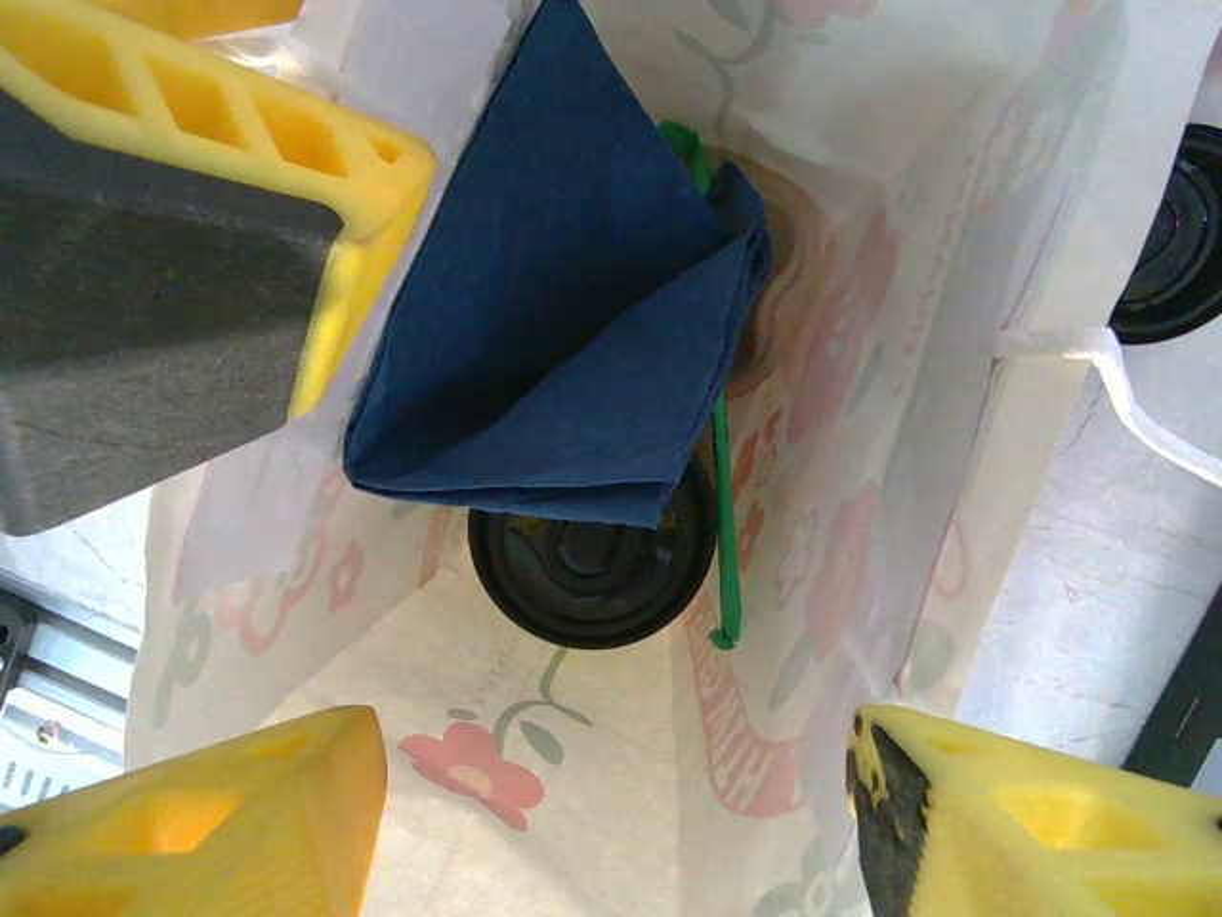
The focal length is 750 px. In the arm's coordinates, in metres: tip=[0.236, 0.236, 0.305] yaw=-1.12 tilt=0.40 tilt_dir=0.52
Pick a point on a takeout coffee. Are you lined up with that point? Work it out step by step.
Takeout coffee: pixel (592, 574)
Spot straight below the gripper: (626, 533)
Gap right in the image ≈ -0.012 m
Gap up in the image ≈ -0.014 m
Image right, in the arm's axes = (cos(yaw), sin(yaw)) = (cos(-1.12), sin(-1.12)) = (0.436, -0.900)
Image up, in the arm's axes = (-sin(yaw), cos(yaw)) = (0.900, 0.436)
Move = gap right × image right + gap up × image up = -0.012 × (0.436, -0.900) + (-0.014) × (0.900, 0.436) = (-0.018, 0.005) m
New position = tip + move = (0.236, 0.236) + (-0.018, 0.005) = (0.218, 0.241) m
Length of the move = √((-0.018)² + 0.005²) = 0.019 m
Lined up (within 0.02 m)? 0.019 < 0.02, so yes
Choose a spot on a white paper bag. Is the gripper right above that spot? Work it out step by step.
White paper bag: pixel (898, 383)
Spot straight below the gripper: (626, 533)
Gap right in the image ≈ 0.070 m
Gap up in the image ≈ 0.048 m
Image right, in the arm's axes = (cos(yaw), sin(yaw)) = (cos(-1.12), sin(-1.12)) = (0.436, -0.900)
Image up, in the arm's axes = (-sin(yaw), cos(yaw)) = (0.900, 0.436)
Move = gap right × image right + gap up × image up = 0.070 × (0.436, -0.900) + 0.048 × (0.900, 0.436) = (0.074, -0.042) m
New position = tip + move = (0.236, 0.236) + (0.074, -0.042) = (0.310, 0.194) m
Length of the move = √(0.074² + (-0.042)²) = 0.085 m
Lined up (within 0.02 m)? 0.085 ≥ 0.02, so no
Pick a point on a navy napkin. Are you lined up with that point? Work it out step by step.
Navy napkin: pixel (554, 306)
Spot straight below the gripper: (626, 533)
Gap right in the image ≈ -0.020 m
Gap up in the image ≈ 0.073 m
Image right, in the arm's axes = (cos(yaw), sin(yaw)) = (cos(-1.12), sin(-1.12)) = (0.436, -0.900)
Image up, in the arm's axes = (-sin(yaw), cos(yaw)) = (0.900, 0.436)
Move = gap right × image right + gap up × image up = -0.020 × (0.436, -0.900) + 0.073 × (0.900, 0.436) = (0.057, 0.050) m
New position = tip + move = (0.236, 0.236) + (0.057, 0.050) = (0.293, 0.286) m
Length of the move = √(0.057² + 0.050²) = 0.076 m
Lined up (within 0.02 m)? 0.076 ≥ 0.02, so no
